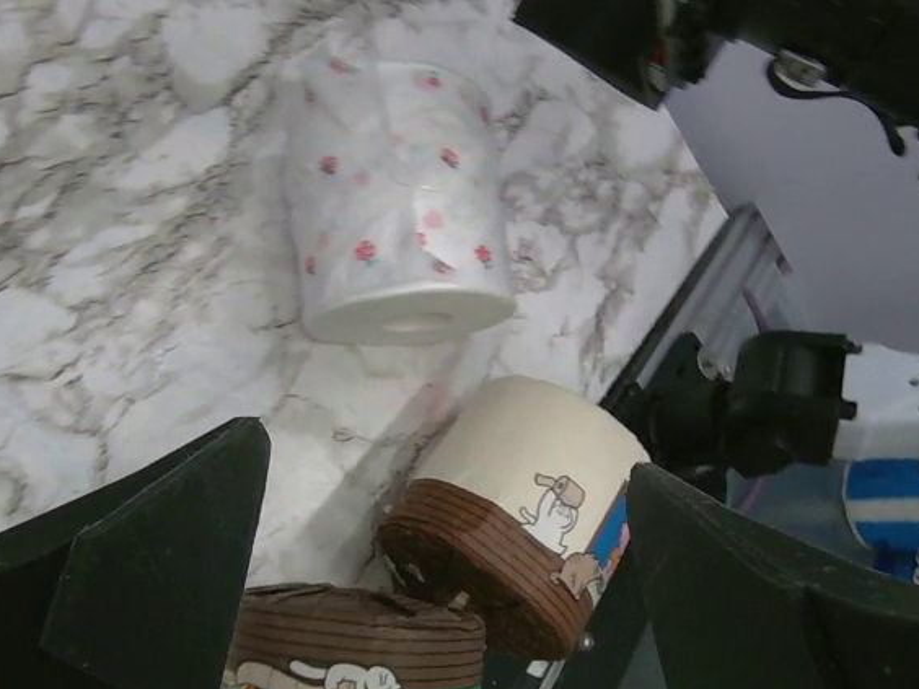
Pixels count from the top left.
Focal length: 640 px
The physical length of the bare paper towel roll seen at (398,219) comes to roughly 0.142 m.
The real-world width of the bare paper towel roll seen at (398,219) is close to 0.099 m.
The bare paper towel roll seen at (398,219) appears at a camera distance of 0.271 m.
